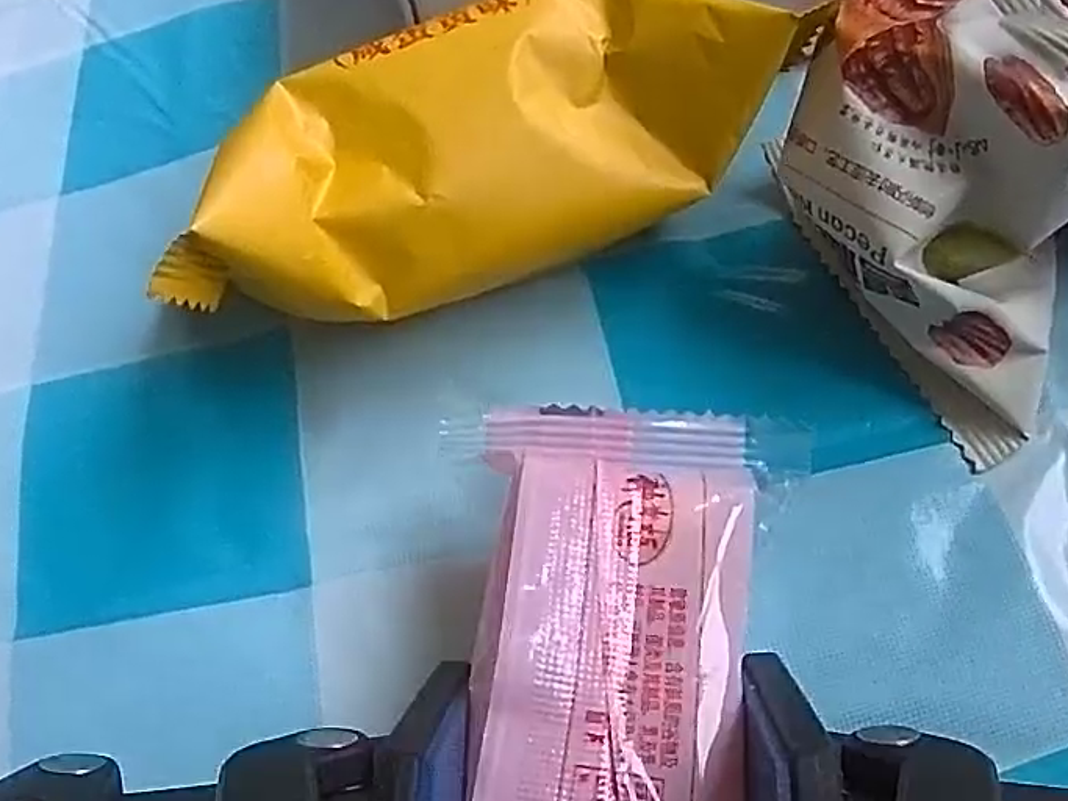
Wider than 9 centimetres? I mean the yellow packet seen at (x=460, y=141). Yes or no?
no
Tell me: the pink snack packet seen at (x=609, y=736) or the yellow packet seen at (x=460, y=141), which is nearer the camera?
the pink snack packet
